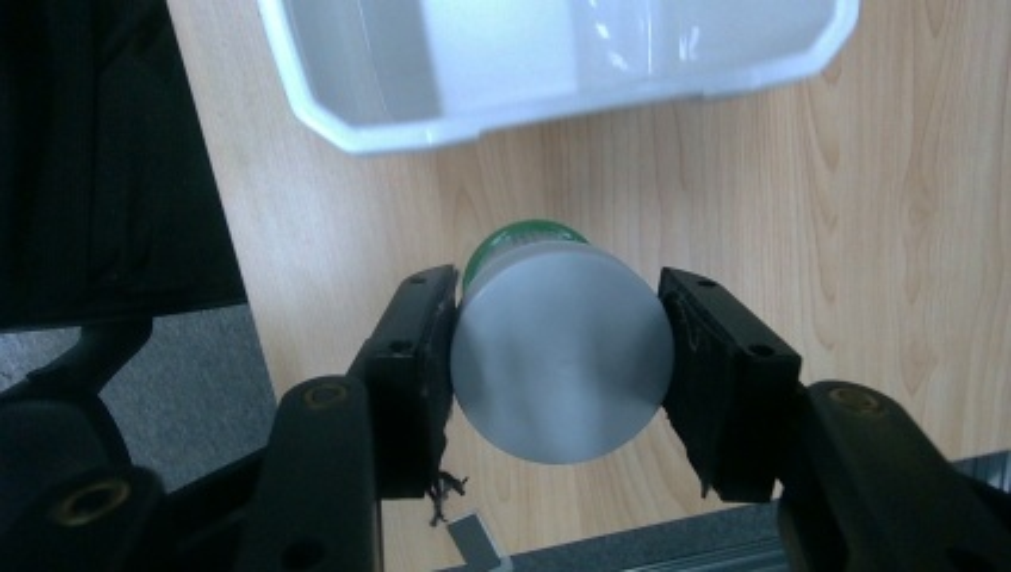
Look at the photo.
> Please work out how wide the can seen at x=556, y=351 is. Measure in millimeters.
38 mm
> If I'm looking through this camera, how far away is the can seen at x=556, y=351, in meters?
0.089 m
